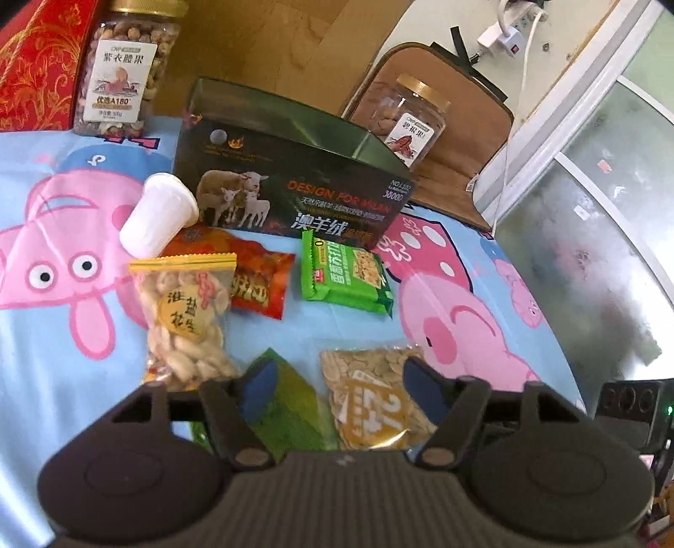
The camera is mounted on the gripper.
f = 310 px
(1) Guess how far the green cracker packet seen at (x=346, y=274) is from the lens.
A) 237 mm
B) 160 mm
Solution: A)
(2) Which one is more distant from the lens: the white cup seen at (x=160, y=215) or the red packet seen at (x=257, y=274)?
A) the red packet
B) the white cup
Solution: A)
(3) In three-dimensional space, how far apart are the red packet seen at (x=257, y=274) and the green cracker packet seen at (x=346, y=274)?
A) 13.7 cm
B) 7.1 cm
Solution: B)
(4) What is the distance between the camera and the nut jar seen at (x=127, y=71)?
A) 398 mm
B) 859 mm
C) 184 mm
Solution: C)
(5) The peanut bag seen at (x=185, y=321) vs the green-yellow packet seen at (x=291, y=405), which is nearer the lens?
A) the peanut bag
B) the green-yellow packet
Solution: A)
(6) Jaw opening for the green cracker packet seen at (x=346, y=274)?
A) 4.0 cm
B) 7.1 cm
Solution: B)
